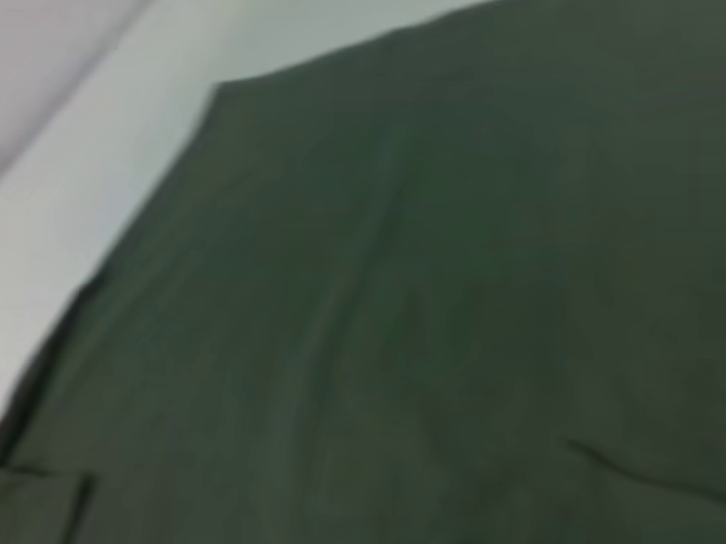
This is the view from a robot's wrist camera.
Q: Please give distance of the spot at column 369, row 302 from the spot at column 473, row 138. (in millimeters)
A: 133 mm.
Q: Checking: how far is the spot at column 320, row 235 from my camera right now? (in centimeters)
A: 46.3 cm.
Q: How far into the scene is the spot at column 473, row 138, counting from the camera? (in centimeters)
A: 45.8 cm.
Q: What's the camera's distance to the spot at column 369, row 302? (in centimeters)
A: 39.8 cm.
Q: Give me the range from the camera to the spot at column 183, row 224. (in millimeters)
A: 558 mm.
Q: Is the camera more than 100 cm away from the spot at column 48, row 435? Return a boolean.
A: False
